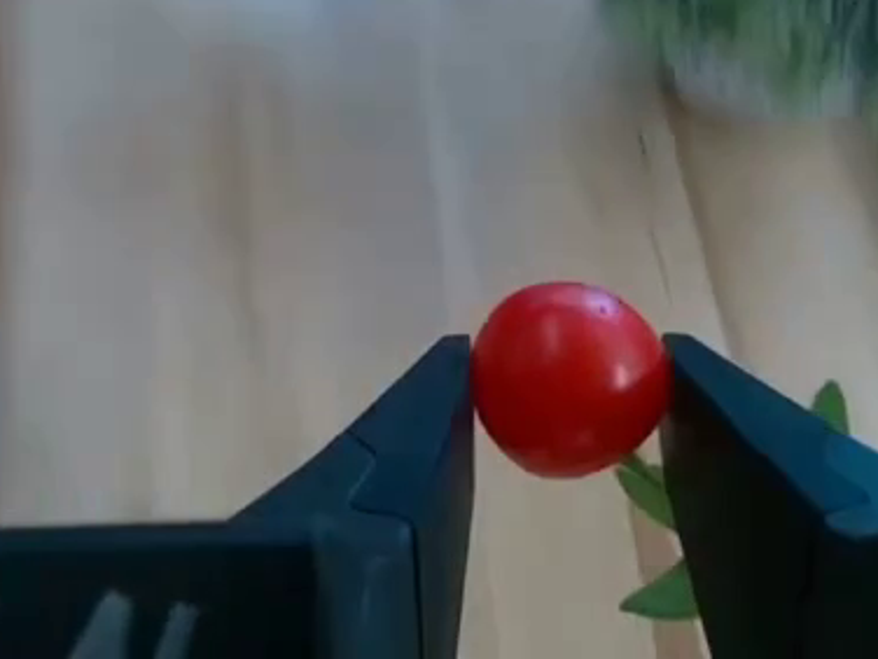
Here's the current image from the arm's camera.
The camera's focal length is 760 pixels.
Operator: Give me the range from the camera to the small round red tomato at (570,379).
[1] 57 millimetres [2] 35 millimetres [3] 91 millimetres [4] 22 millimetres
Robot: 3
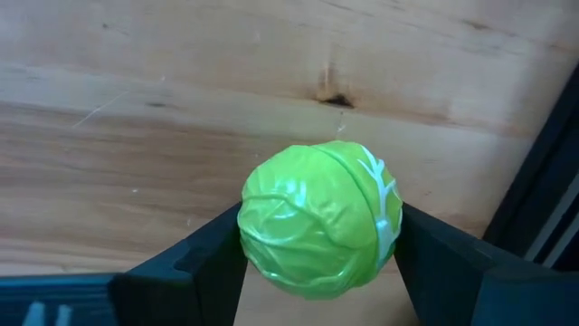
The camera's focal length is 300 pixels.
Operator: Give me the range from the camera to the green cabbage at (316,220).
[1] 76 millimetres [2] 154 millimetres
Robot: 1
